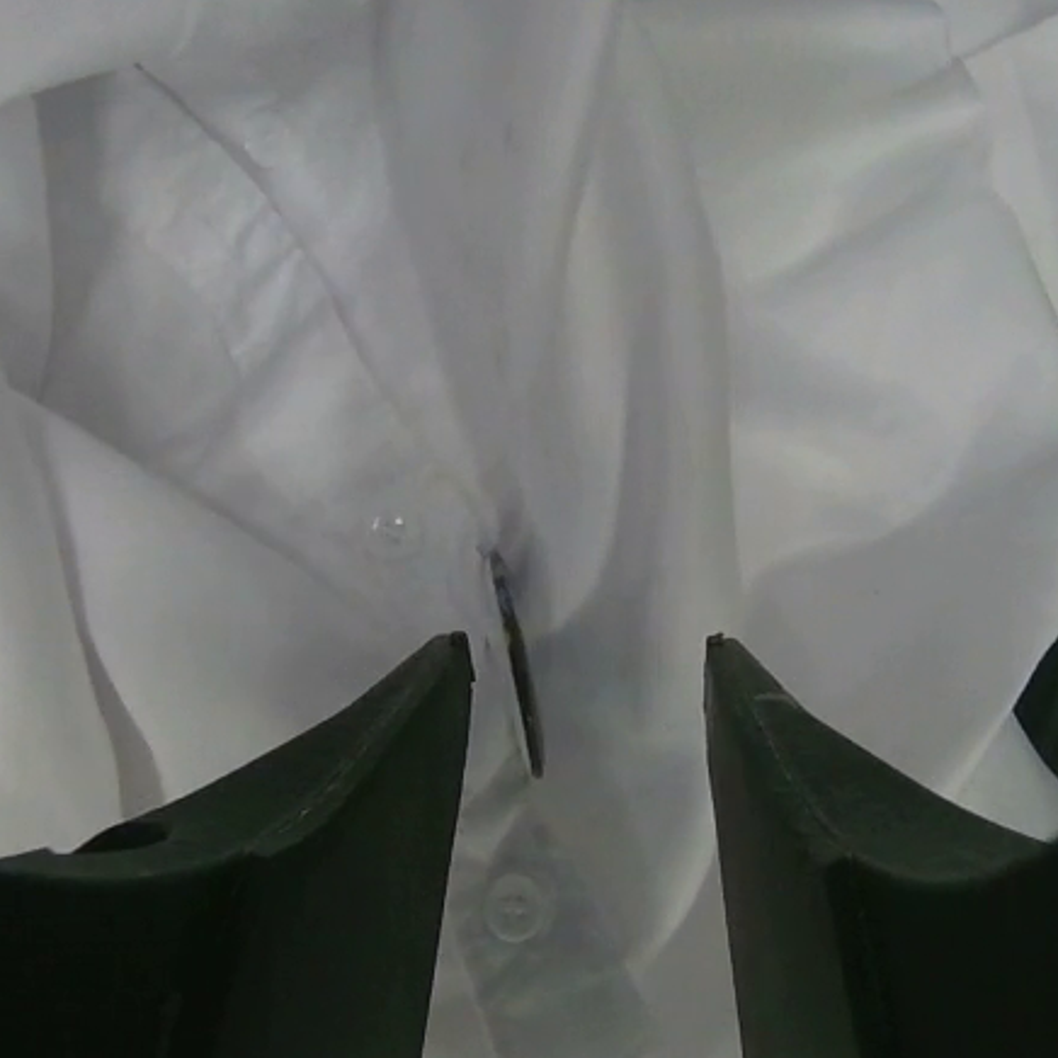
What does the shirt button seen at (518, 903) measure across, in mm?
Somewhere near 11mm.
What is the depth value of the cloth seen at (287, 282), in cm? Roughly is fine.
About 19cm.
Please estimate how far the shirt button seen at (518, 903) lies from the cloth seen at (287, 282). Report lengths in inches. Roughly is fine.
That's roughly 5in.
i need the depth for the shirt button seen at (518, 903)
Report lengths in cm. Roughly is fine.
It's 16cm away.
